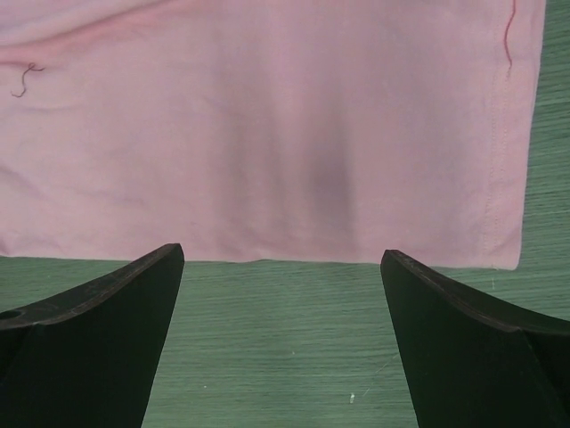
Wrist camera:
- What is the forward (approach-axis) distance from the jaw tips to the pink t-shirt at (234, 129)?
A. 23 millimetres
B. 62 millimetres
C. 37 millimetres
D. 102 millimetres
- D
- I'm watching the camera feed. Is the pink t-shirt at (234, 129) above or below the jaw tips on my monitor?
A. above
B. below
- A
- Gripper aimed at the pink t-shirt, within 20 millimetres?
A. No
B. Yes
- A
